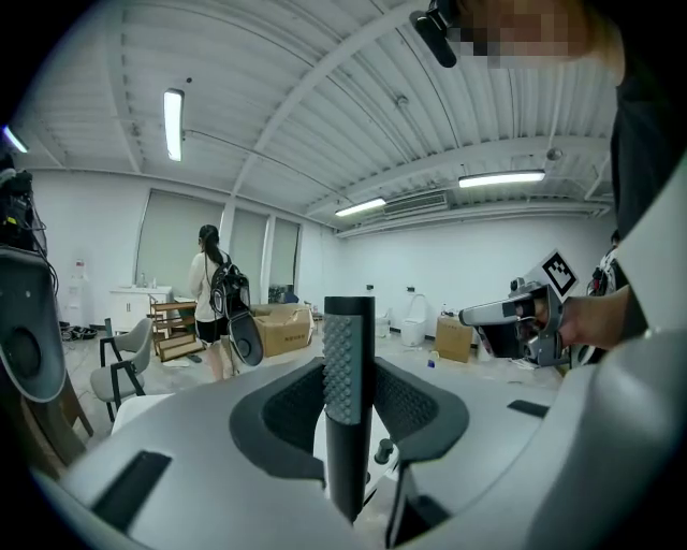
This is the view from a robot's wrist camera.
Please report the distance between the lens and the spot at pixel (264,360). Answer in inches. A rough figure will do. Close to 77 inches.
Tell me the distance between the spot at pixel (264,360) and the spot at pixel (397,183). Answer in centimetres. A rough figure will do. It comes to 359 centimetres.
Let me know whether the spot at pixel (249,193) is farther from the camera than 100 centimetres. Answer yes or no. Yes.
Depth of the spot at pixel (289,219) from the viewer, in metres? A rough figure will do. It's 3.94 metres away.
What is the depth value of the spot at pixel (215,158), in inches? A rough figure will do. Around 73 inches.
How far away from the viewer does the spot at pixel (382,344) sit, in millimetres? That's 2997 millimetres.
